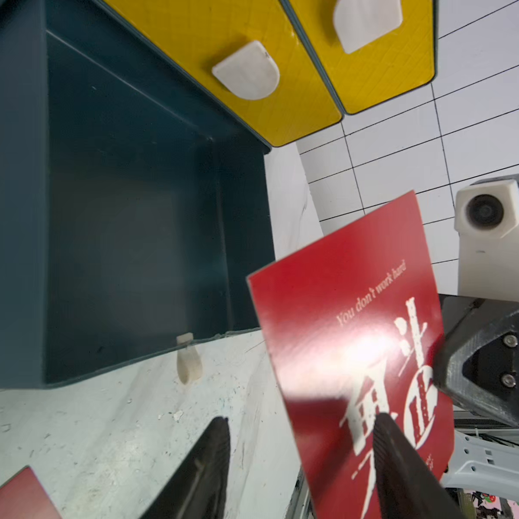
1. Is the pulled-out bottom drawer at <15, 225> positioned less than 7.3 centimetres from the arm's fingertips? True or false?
false
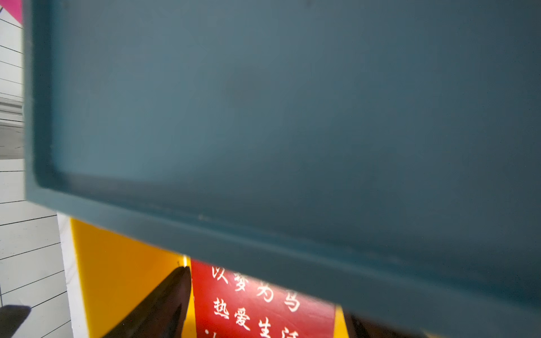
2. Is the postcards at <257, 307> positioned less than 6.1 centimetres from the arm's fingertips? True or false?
true
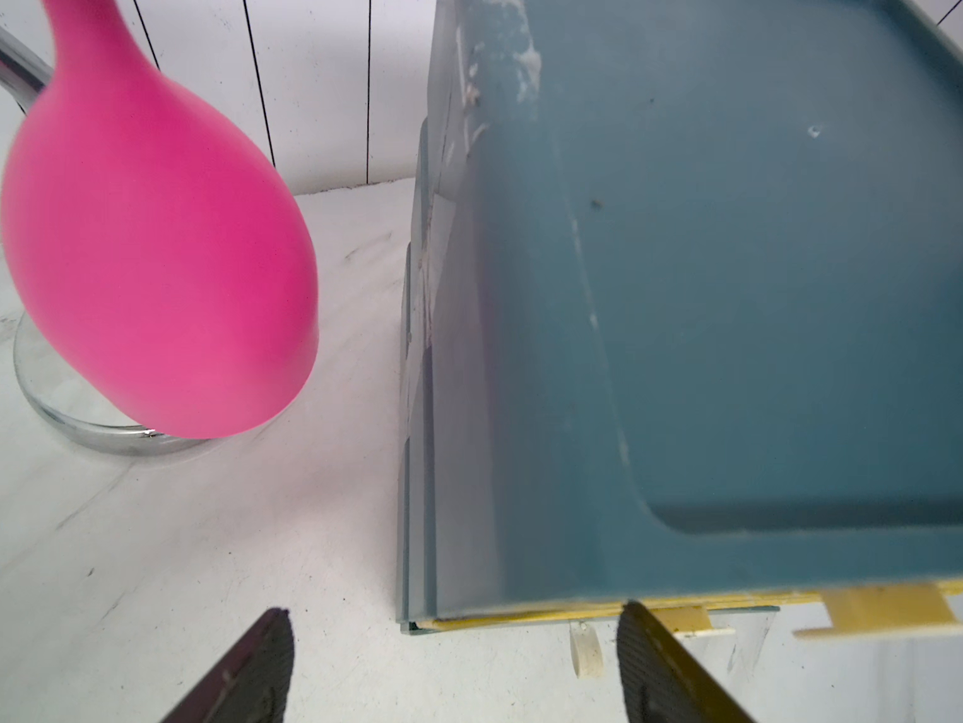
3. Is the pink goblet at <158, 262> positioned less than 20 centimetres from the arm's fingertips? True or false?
true
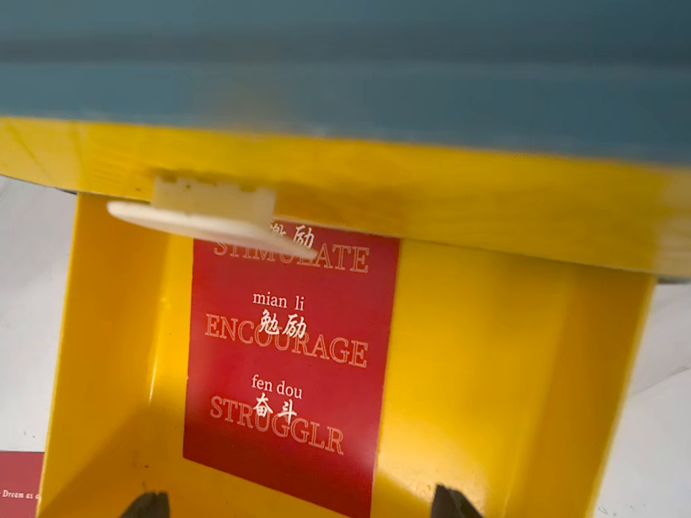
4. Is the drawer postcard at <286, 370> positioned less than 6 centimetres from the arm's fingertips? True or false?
false
